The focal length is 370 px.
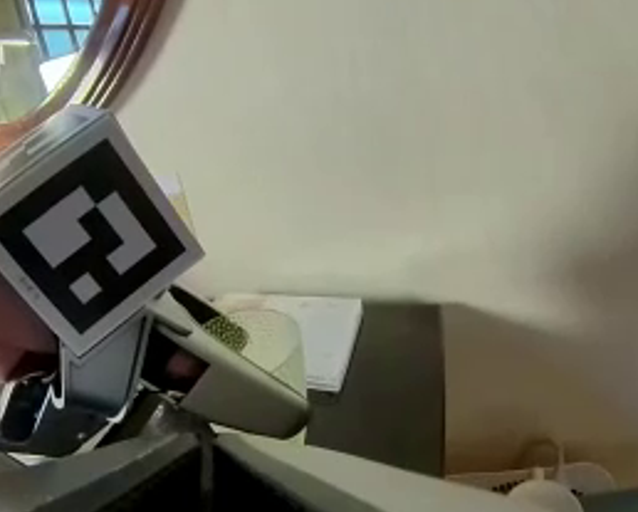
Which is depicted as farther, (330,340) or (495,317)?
(495,317)

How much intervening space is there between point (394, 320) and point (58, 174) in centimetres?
34.7

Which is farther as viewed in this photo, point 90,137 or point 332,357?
point 332,357

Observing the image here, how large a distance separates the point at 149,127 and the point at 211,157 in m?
0.09

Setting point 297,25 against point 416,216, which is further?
point 416,216

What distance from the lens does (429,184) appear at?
36.1 centimetres

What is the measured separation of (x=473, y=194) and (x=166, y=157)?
0.34 m

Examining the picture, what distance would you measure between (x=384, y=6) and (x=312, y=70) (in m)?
0.09

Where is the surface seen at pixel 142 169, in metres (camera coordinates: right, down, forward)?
(-0.057, -0.029, 0.109)

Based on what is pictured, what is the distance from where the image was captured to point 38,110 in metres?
0.39

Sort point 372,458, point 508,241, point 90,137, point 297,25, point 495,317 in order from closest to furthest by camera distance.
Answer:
point 90,137 → point 372,458 → point 297,25 → point 508,241 → point 495,317

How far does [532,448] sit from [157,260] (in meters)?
0.57

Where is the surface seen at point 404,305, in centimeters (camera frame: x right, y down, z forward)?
(9.2, 5.2, 40.8)

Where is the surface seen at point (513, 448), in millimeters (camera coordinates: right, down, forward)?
(279, 261, 486)

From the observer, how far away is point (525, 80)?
0.30 metres

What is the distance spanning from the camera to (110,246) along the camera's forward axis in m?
0.11

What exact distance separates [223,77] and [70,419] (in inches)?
13.41

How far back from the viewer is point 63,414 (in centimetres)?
12.9

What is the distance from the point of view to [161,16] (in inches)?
12.87

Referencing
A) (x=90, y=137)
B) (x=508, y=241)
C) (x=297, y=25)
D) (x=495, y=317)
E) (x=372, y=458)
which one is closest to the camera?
(x=90, y=137)

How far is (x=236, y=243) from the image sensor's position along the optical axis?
442 millimetres

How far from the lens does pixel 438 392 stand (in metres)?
0.30

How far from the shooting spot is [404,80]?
0.32m
